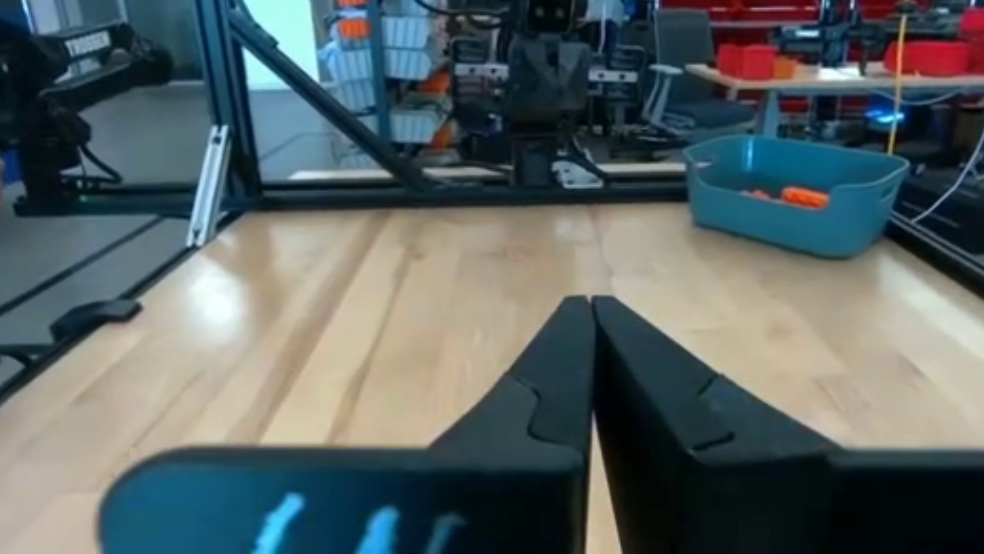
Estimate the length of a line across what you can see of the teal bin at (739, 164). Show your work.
Real span ≈ 19.0 cm
Edge pixels: (687, 179), (888, 210)
Span in the image = √((888 - 687)² + (210 - 179)²) = 203 px
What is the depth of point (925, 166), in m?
3.754
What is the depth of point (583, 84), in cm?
55.6
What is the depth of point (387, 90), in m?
2.827
